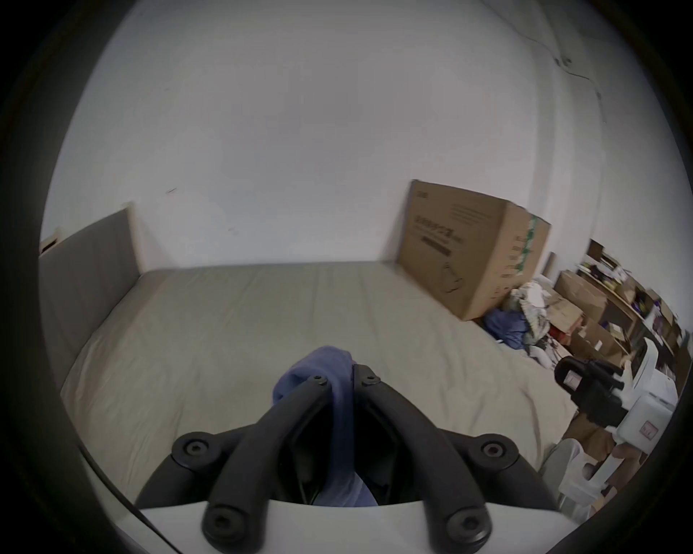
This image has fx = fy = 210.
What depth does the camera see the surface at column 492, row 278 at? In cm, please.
66.3 centimetres
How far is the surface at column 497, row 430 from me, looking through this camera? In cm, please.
31.9 centimetres
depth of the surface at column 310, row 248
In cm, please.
105.2 centimetres
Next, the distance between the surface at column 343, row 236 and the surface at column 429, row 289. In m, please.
0.521 metres
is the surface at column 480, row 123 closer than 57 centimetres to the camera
no
